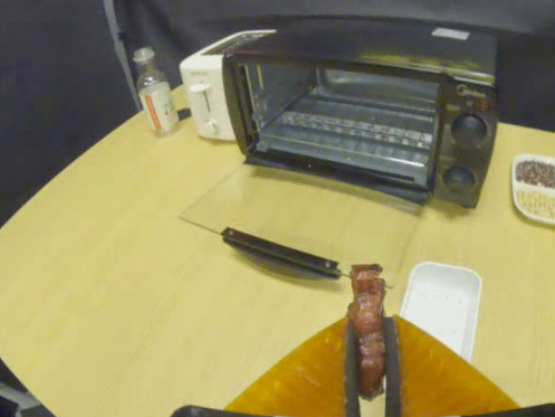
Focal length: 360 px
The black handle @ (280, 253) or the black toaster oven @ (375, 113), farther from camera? The black toaster oven.
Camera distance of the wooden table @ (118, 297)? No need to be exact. Approx. 0.39 m.
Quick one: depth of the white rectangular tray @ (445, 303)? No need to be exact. Approx. 0.31 m.
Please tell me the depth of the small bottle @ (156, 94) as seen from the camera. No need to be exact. Approx. 0.63 m.
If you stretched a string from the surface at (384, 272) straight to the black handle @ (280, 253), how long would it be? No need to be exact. Approx. 0.11 m.
